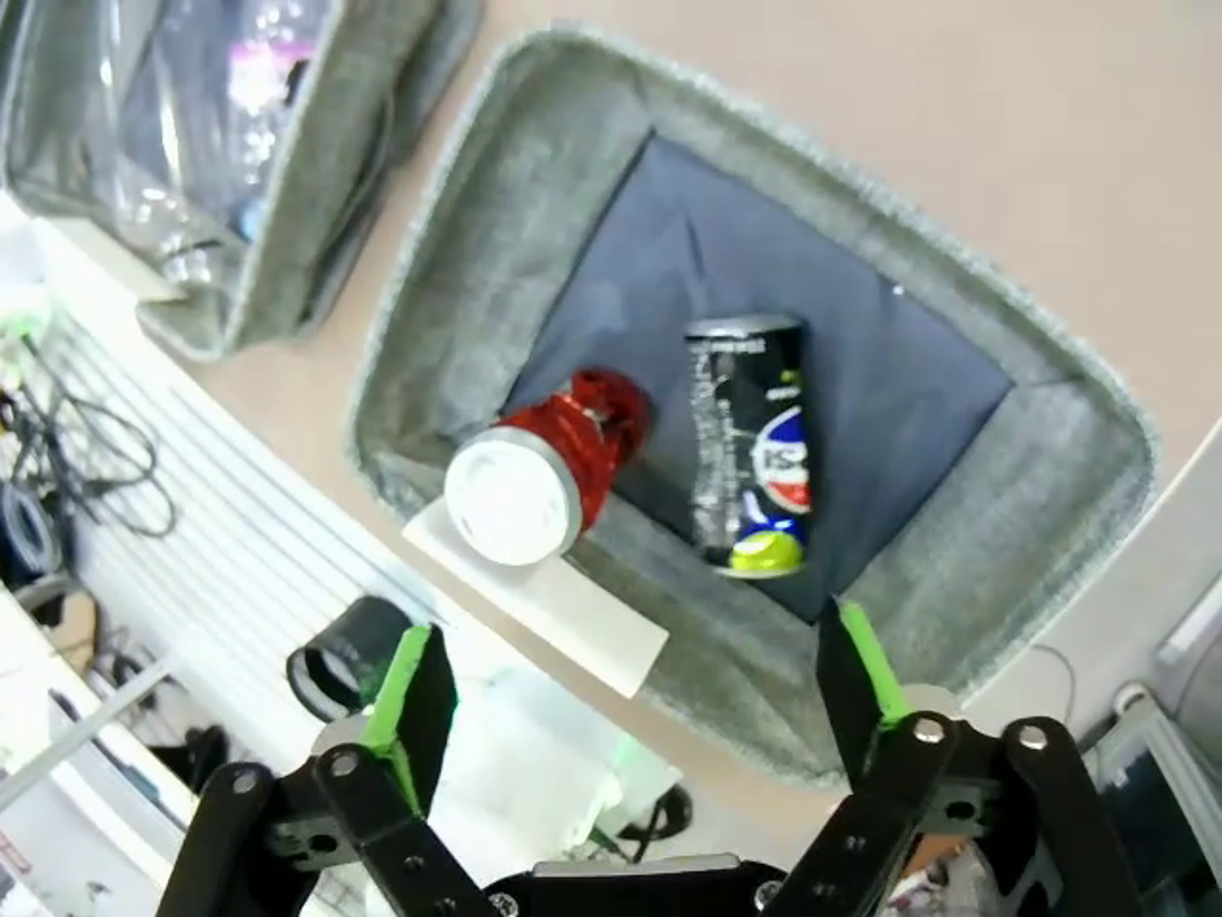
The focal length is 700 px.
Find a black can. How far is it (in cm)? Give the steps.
Location: (747, 442)
Opposite edges: (746, 316), (755, 579)
Apparent span = sqrt((755 - 746)^2 + (579 - 316)^2) = 263 px
Physical span: about 11.4 cm
Depth = focal length * physical span / apparent span = 700 * 11.4 / 263 = 30.3 cm
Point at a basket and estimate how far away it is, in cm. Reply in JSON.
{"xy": [1070, 402], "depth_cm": 25.8}
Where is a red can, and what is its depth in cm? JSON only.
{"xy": [533, 478], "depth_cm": 23.0}
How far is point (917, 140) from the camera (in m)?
0.274
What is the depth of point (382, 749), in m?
0.099
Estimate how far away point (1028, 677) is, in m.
1.177
